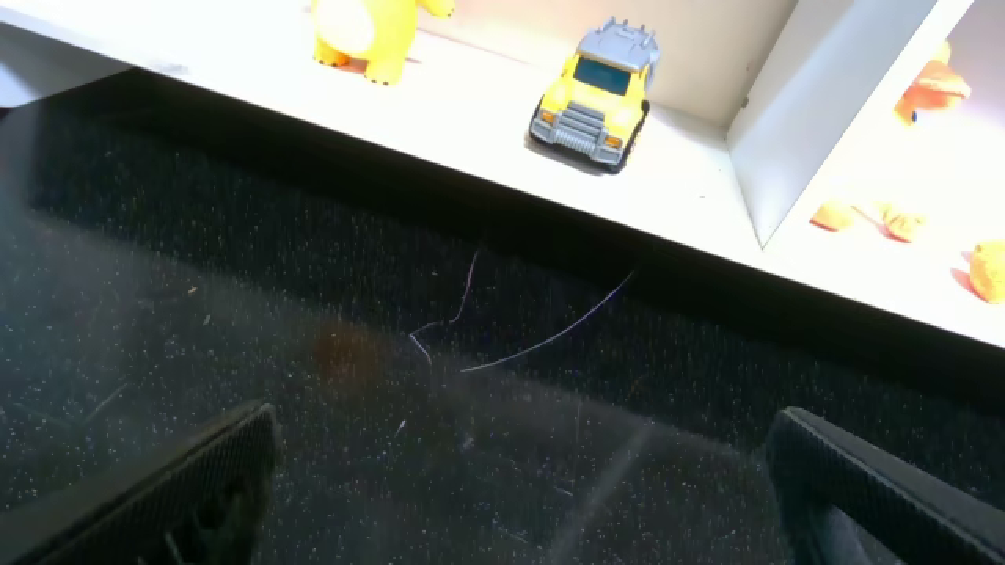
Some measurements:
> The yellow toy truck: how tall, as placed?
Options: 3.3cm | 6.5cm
6.5cm
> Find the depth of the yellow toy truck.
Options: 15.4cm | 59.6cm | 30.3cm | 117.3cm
30.3cm
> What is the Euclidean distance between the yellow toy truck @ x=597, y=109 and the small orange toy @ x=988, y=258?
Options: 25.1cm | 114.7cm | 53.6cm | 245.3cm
25.1cm
